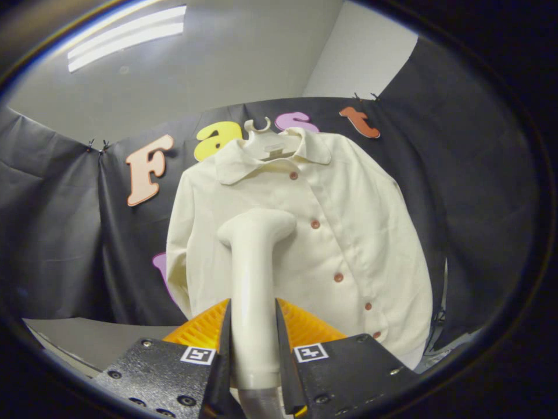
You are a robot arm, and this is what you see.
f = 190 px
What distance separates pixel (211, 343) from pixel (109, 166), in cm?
Roughly 107.1 centimeters.
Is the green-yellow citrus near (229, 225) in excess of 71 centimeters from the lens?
I can't tell, because I don't see any green-yellow citrus.
